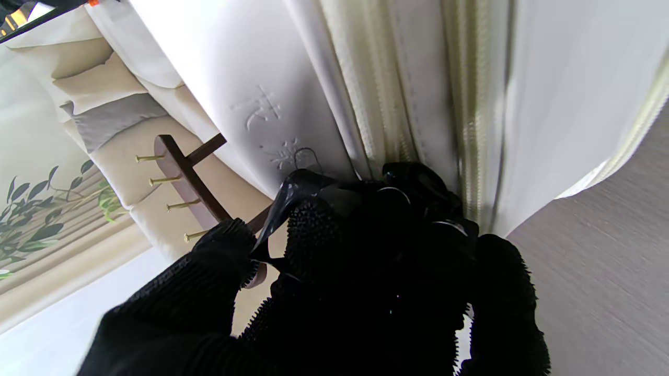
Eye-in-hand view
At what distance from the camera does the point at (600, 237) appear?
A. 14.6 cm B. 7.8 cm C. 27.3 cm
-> A
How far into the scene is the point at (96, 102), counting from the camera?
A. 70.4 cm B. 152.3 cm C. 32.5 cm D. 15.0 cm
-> A
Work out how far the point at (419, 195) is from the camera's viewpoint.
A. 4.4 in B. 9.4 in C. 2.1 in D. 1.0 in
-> A
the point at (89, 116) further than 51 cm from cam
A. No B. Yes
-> B
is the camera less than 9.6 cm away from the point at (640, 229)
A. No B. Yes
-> A
